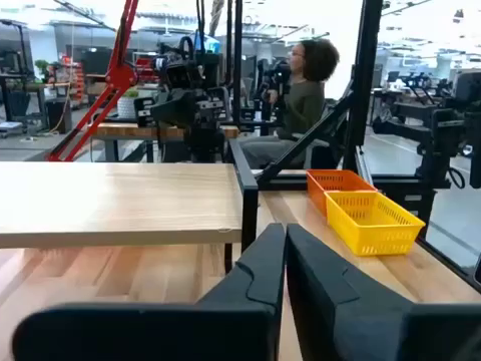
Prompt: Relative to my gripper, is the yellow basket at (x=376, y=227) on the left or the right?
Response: Right

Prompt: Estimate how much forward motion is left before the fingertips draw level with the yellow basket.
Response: Approx. 336 mm

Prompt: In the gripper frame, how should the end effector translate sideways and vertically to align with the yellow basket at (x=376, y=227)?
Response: 162 mm right, 171 mm down

